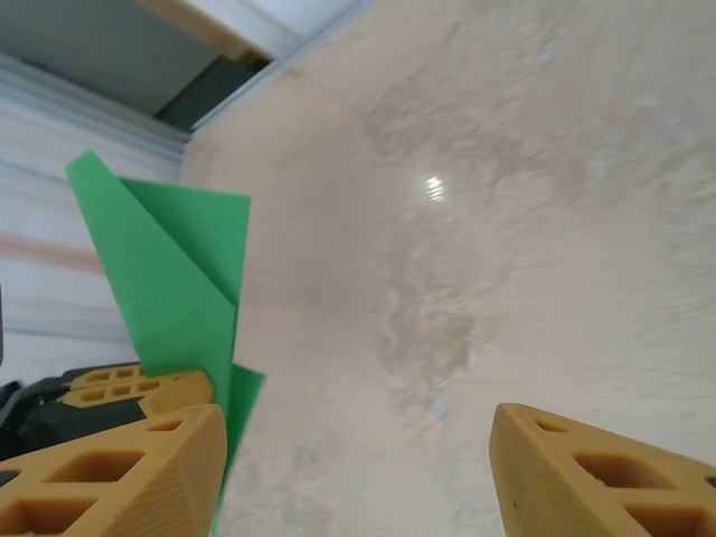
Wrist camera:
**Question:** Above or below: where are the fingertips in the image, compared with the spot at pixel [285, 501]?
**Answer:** above

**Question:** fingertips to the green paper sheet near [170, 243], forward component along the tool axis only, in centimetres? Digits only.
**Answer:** 11.6

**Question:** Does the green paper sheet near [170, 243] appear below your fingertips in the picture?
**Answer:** no

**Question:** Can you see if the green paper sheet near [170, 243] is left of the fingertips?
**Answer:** yes

